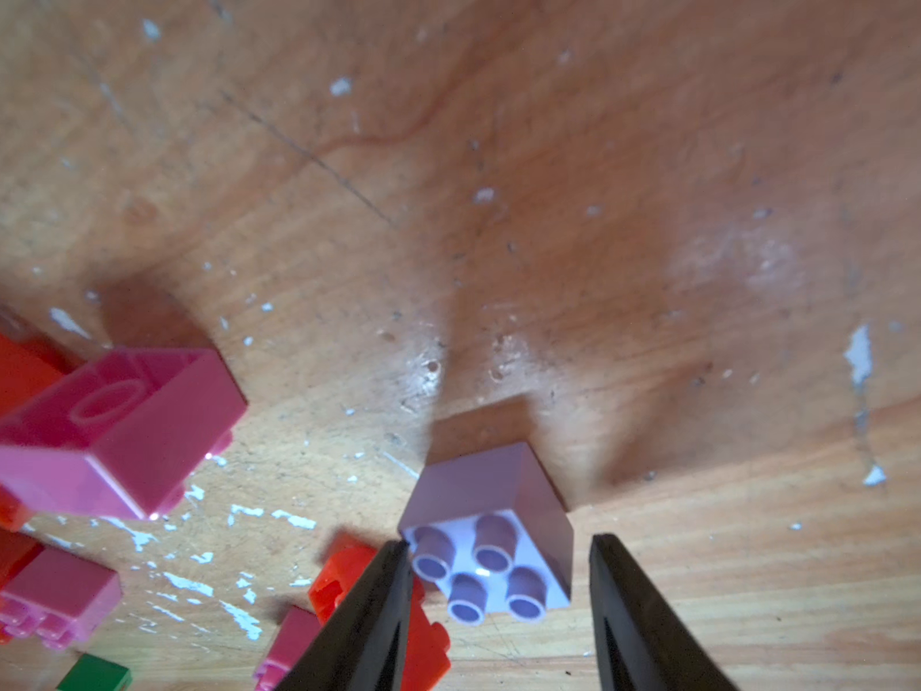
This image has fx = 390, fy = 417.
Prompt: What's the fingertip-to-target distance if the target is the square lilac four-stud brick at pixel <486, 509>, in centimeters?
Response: 2.0

